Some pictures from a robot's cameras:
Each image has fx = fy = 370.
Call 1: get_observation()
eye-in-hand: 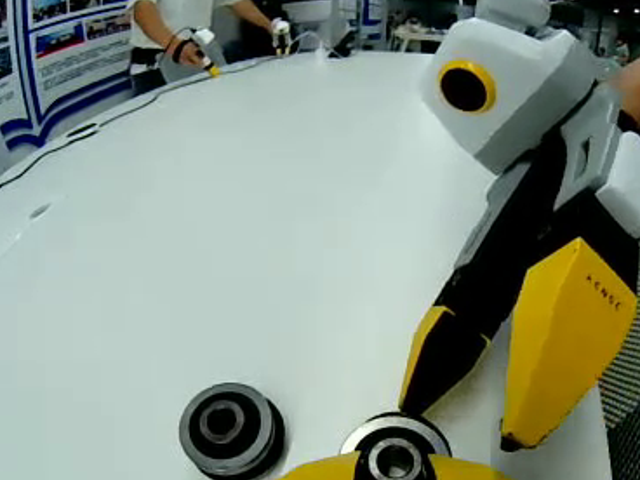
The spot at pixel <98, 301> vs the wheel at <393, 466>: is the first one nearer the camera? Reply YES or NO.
NO.
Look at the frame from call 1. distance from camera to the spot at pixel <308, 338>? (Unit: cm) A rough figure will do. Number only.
19
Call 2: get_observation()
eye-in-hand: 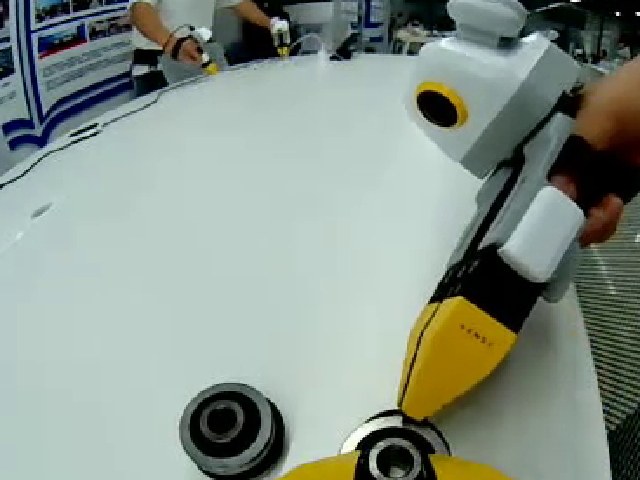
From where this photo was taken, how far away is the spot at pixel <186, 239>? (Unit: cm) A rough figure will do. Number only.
29
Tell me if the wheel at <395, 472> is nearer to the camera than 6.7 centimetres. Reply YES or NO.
NO.
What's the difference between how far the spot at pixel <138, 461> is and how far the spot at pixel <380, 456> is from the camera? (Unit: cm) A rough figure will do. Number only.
2
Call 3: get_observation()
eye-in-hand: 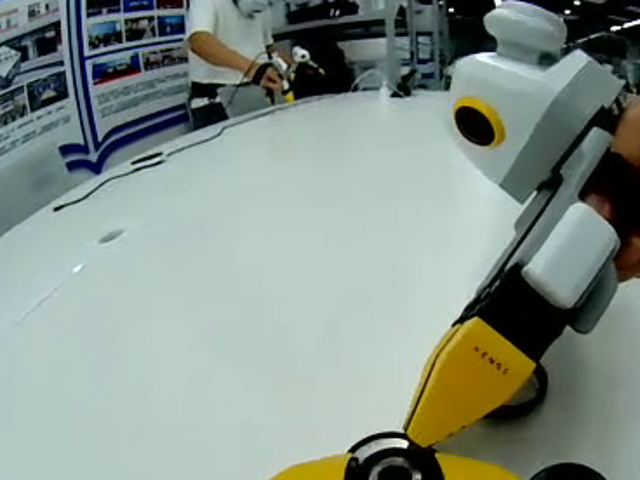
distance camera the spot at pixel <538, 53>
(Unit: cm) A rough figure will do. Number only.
13
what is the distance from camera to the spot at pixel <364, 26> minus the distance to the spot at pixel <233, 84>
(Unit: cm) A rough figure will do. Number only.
89
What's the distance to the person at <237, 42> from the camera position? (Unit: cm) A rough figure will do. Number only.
136
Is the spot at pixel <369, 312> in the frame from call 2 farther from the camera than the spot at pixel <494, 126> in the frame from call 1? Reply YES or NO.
YES.
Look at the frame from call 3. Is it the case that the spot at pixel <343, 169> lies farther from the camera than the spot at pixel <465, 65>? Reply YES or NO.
YES.
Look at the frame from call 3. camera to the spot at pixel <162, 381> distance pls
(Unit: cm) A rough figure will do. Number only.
20
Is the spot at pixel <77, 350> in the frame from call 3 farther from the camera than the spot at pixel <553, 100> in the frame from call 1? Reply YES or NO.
YES.
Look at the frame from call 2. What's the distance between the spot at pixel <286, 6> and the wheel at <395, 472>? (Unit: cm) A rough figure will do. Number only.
296
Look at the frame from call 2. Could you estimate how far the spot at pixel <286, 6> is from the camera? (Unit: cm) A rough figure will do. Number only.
239
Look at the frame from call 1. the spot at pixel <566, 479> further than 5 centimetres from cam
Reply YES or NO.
YES.
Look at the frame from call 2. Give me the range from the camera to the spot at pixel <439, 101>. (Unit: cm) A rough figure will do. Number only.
16
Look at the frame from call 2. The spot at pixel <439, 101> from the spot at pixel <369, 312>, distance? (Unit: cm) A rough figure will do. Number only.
12
